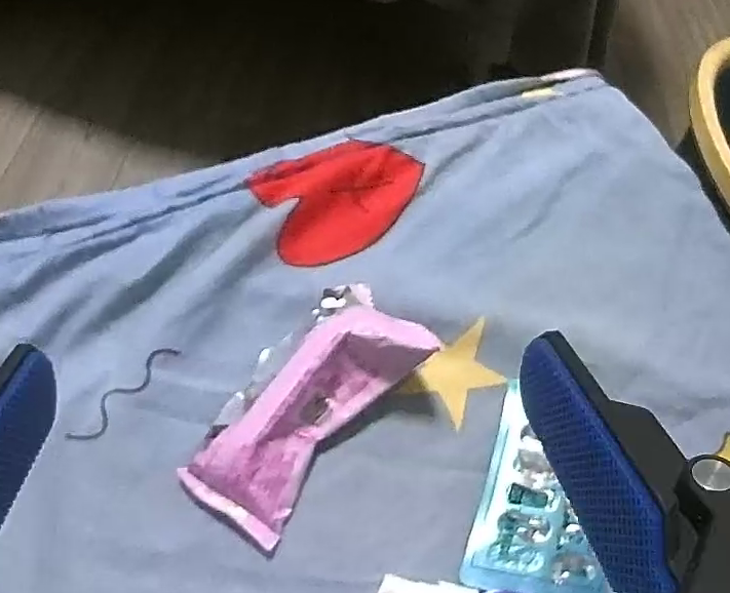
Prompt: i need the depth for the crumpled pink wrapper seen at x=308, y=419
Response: 25.1cm

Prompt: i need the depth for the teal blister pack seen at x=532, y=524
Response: 25.1cm

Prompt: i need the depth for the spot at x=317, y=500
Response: 25.0cm

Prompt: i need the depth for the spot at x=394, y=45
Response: 72.5cm

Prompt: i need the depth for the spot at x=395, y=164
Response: 32.7cm

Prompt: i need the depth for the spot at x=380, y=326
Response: 25.5cm

